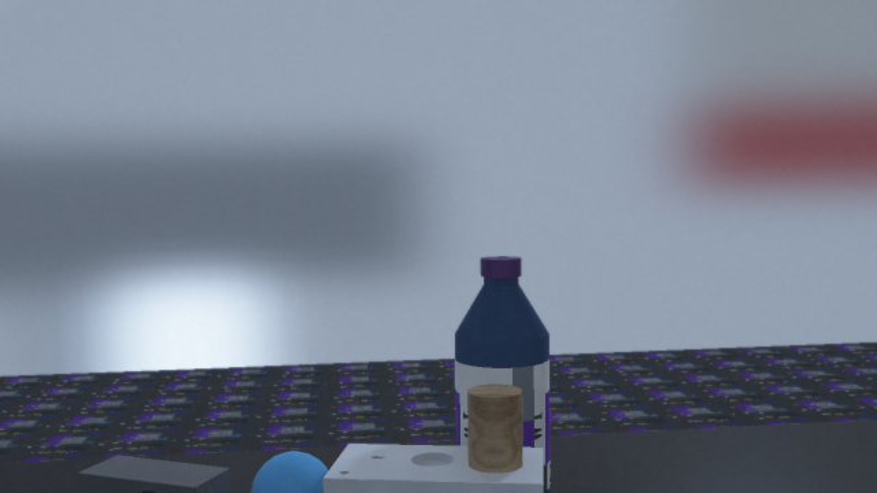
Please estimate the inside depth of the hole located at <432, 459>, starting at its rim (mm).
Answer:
approx. 6 millimetres
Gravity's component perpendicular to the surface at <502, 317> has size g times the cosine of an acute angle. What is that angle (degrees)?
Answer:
approx. 59 deg
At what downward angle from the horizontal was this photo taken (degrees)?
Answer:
approx. 4 deg
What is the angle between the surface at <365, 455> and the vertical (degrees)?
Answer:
approx. 90 deg
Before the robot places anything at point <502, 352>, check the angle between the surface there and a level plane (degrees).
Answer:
approx. 90 deg
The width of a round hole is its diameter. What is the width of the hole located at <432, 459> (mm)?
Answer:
approx. 29 millimetres
